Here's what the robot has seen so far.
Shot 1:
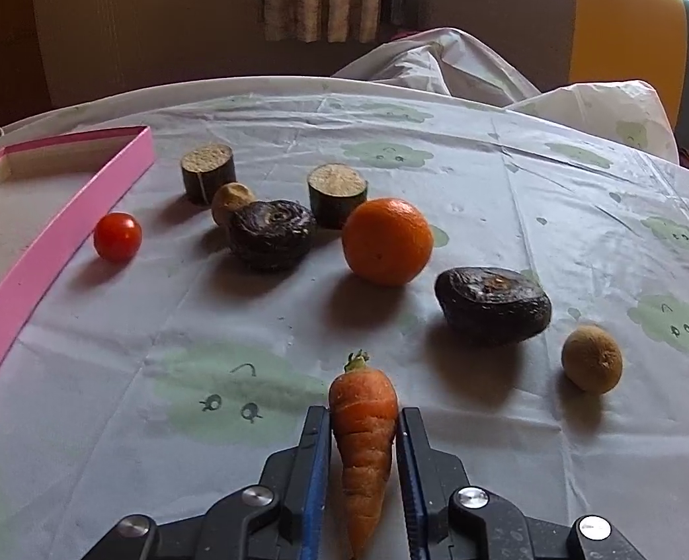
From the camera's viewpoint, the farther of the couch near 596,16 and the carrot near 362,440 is the couch.
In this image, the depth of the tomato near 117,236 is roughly 191 mm.
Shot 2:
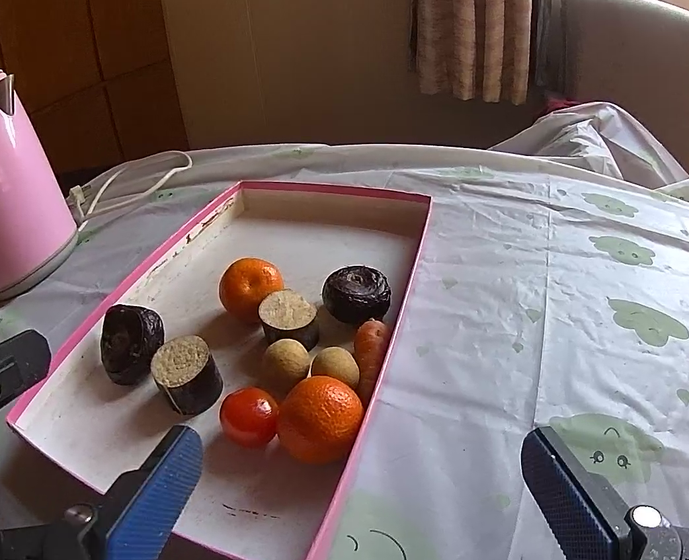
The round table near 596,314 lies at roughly 245 mm from the camera.
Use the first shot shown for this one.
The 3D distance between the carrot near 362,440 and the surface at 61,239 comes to 196 mm.
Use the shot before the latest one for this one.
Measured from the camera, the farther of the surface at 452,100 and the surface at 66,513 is the surface at 452,100.
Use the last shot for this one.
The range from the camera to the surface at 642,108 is 754 mm.
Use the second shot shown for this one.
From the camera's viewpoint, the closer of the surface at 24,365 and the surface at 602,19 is the surface at 24,365.
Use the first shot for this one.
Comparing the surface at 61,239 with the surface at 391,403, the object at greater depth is the surface at 61,239.
